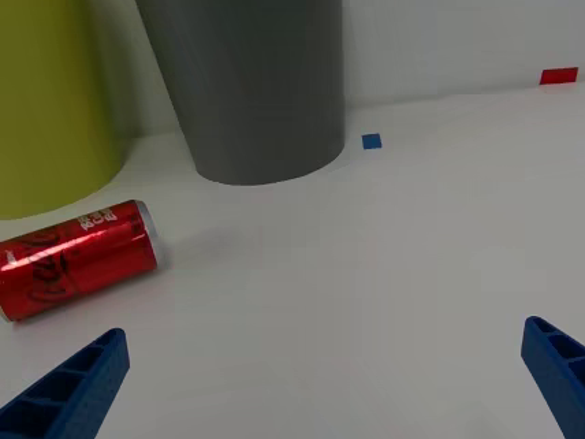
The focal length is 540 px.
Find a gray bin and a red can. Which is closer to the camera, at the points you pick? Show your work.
Gray bin: at (246, 45), depth ≈ 42.8 cm
Red can: at (74, 259), depth ≈ 34.7 cm
Compare the depths: 34.7 < 42.8
Answer: red can
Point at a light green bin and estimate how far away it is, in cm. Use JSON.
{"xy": [48, 78], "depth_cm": 45.5}
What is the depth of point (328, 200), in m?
0.456
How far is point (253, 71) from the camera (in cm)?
44.1
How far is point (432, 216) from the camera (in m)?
0.413
